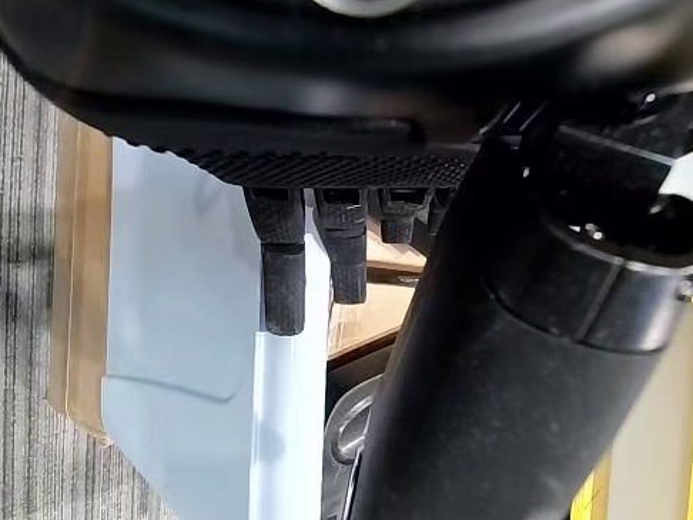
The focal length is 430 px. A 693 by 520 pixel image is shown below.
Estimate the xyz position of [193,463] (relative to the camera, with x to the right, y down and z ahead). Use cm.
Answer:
(-7.2, 9.7, 21.2)

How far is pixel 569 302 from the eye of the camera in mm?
61

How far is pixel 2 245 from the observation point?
1.658 feet

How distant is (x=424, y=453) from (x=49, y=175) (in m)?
0.587

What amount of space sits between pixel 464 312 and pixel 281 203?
0.235ft

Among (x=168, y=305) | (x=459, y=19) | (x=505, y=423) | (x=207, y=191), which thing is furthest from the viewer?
(x=168, y=305)

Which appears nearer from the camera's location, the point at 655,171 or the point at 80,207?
the point at 655,171

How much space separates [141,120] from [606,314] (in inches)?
2.85

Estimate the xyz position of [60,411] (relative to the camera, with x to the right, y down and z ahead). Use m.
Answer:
(-0.333, 0.178, 0.540)

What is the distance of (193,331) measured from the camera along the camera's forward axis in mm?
205

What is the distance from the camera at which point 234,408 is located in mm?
185

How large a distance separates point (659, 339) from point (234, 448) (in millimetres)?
170

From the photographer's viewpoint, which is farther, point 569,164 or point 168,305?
point 168,305

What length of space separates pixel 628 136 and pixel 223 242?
0.150 m

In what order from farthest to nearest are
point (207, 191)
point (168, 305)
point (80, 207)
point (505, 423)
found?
point (80, 207), point (168, 305), point (207, 191), point (505, 423)

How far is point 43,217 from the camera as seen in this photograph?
1.738 ft

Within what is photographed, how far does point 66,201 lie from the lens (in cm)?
53.8

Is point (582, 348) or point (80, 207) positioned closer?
point (582, 348)

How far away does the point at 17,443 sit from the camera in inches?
20.52

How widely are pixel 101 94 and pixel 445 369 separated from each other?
0.067 m

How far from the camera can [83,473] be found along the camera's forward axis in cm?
56.7

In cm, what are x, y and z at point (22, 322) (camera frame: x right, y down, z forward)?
(-36.2, 7.1, 52.1)

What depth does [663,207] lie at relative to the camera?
0.063 meters
